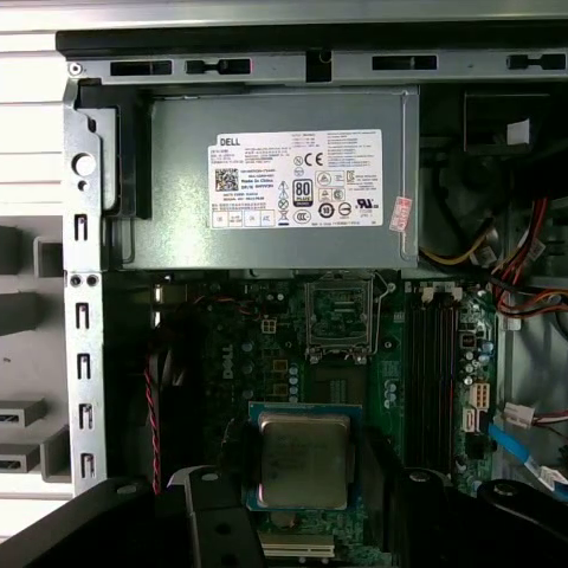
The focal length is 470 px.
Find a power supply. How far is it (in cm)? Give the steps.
Location: (263, 176)
Edges: (152, 179), (417, 179)
Span in pixels = 417 - 152 = 265 px
Physical span: about 11.9 cm
Depth = focal length * physical span / span in pixels = 470 * 11.9 / 265 = 21.1 cm
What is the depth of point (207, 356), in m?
0.36
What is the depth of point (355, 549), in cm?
36.1
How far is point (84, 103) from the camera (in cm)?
19.9
